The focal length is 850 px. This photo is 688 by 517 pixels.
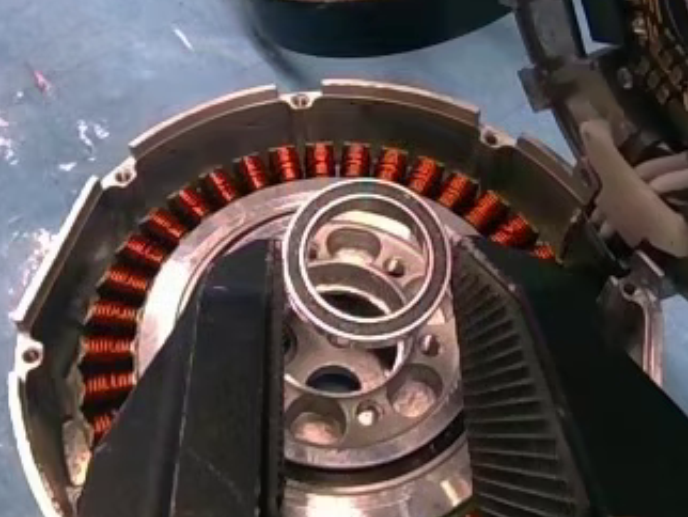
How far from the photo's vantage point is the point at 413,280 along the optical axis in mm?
133

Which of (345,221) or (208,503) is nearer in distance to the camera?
(208,503)

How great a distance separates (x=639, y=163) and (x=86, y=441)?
0.295 ft

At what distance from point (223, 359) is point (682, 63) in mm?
70

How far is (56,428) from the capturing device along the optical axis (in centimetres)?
12.5

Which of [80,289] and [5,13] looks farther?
[5,13]

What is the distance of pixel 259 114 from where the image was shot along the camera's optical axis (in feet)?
0.503

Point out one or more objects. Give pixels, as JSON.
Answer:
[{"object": "small metal ring", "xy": [366, 259]}]

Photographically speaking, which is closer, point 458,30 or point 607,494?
point 607,494

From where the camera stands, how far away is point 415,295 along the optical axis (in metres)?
0.126

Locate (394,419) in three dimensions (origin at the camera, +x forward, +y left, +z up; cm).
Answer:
(12.3, -0.7, -2.3)

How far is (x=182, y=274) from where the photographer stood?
13.7 cm

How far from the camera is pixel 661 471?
0.067m

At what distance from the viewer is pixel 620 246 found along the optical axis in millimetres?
133

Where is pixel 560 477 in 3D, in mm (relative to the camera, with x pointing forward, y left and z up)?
(69, -17, -17)

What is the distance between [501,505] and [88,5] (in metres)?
0.178

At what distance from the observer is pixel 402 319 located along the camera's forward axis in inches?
4.87
